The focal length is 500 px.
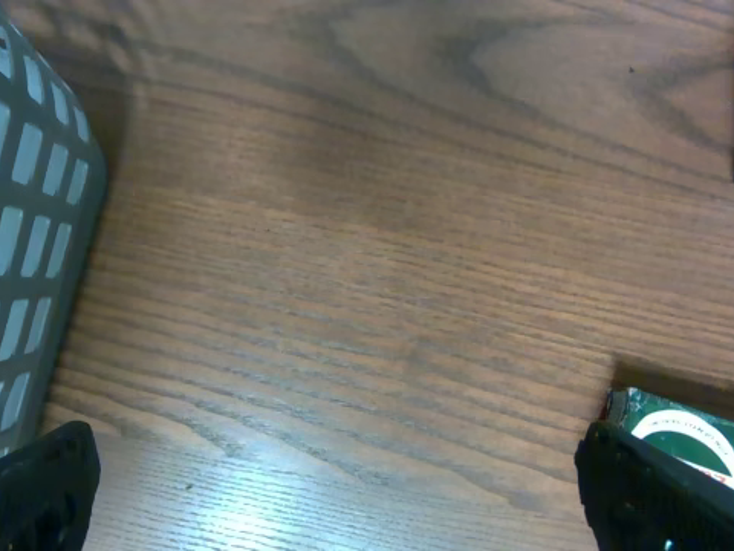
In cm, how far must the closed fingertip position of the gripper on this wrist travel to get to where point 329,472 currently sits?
19.4

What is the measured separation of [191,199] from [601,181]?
0.772ft

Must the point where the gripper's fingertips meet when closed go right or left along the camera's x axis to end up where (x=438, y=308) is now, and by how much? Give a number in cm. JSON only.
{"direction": "right", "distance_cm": 4.7}

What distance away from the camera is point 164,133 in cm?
28.0

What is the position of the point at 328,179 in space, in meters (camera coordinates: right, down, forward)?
(-0.023, -0.055, 0.284)

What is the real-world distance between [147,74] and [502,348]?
25.9 cm

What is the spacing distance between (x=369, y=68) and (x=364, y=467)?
0.747ft

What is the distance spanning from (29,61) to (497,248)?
23.8cm

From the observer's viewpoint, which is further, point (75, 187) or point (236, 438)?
point (236, 438)

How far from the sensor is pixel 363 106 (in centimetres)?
28.8

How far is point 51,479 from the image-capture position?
0.258ft

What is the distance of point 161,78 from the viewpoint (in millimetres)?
282

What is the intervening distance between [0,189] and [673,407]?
1.036 feet

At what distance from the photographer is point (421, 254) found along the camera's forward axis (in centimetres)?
28.4

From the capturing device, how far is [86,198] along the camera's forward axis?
0.244 meters

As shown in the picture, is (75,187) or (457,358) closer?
(75,187)

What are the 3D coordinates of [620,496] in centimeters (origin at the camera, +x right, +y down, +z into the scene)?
(4.0, 3.5, 8.0)

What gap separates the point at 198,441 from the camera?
27.0 centimetres

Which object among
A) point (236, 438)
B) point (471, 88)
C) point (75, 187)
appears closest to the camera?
point (75, 187)

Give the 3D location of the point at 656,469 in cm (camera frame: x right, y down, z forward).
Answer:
(4.2, 2.8, 7.5)

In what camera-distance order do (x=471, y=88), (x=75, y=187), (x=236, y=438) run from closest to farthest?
(x=75, y=187) < (x=236, y=438) < (x=471, y=88)

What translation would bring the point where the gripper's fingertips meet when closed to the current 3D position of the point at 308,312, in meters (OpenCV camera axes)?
(-0.026, -0.013, 0.184)

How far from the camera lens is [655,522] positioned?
7.2 cm

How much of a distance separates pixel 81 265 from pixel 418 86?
0.216m

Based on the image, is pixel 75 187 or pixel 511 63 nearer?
pixel 75 187

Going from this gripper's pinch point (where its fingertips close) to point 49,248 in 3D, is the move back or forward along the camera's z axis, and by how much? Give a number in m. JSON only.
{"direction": "forward", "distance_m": 0.118}

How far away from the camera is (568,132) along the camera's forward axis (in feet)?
0.964
